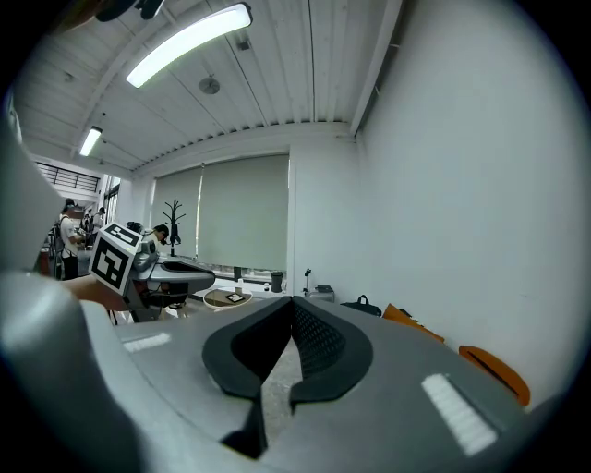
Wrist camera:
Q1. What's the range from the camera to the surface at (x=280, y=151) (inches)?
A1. 86.5 in

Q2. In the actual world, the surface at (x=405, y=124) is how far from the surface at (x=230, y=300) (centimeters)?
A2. 254.7 cm

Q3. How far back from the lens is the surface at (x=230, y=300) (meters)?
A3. 1.504 m

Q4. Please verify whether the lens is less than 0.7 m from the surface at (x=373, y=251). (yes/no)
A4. No

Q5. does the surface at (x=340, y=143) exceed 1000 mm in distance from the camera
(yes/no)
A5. Yes

